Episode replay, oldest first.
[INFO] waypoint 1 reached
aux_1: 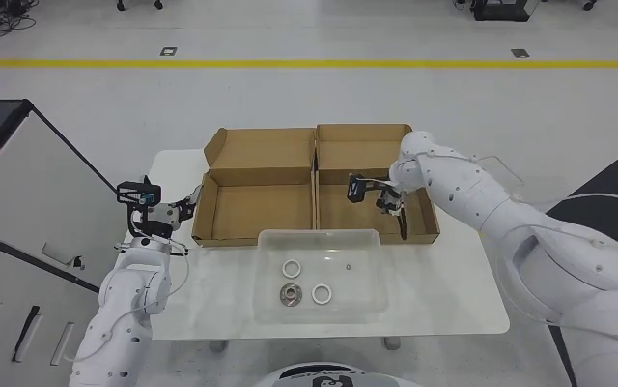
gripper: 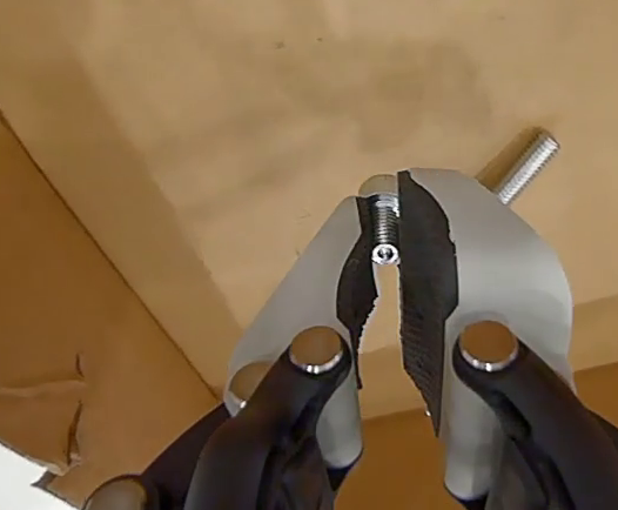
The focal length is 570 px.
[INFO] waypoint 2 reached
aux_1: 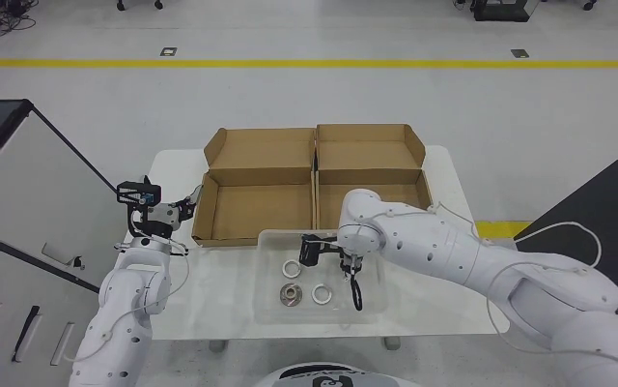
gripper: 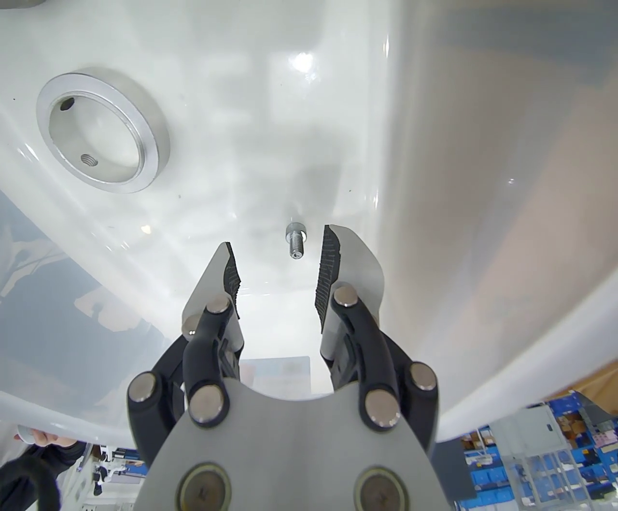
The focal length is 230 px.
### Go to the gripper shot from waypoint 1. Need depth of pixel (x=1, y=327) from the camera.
Looks like 14.3 cm.

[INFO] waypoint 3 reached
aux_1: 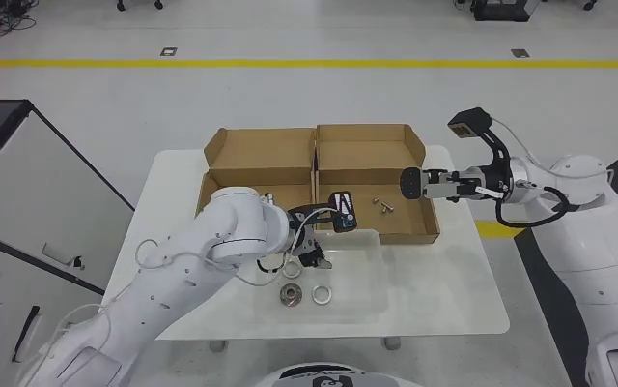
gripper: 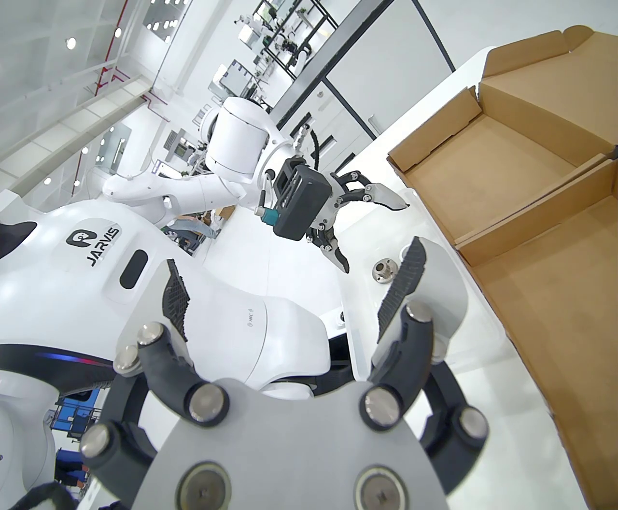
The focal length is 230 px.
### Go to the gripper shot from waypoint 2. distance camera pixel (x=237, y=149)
Somewhere near 11.0 cm.

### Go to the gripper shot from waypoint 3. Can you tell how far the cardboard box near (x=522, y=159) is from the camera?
Somewhere near 37.7 cm.

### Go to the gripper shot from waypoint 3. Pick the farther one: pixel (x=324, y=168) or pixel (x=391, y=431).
It's pixel (x=324, y=168).

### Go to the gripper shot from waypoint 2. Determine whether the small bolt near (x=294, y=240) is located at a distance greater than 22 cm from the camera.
No.

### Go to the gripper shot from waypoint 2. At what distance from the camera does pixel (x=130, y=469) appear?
The camera is 421.5 cm from pixel (x=130, y=469).

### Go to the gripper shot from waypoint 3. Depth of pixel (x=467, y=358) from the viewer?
Roughly 31.8 cm.

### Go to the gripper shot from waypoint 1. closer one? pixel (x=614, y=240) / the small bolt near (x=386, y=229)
The closer one is the small bolt near (x=386, y=229).

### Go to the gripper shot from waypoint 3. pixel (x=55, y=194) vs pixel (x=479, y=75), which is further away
My answer is pixel (x=55, y=194).

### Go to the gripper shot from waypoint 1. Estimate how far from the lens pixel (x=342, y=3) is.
12.7 cm from the camera.

